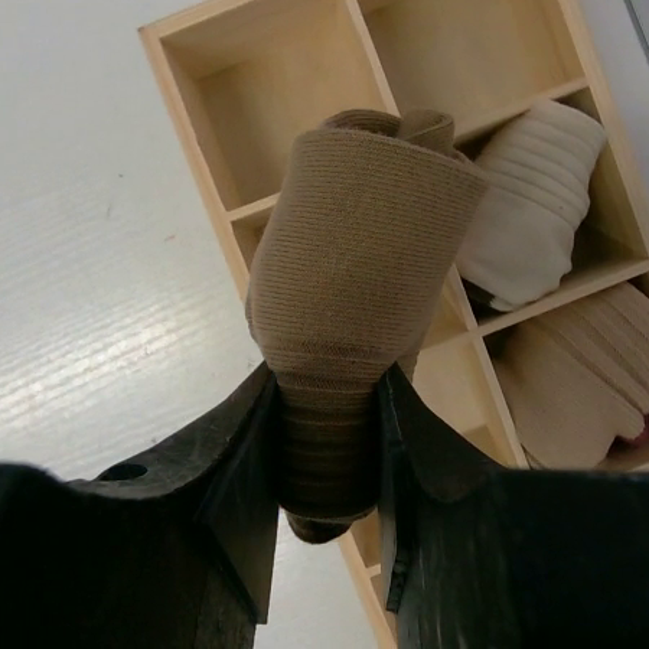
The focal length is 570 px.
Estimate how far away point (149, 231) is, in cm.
26.9
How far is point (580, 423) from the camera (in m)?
0.218
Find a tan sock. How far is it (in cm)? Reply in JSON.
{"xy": [380, 195], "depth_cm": 11.2}
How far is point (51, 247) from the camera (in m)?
0.269
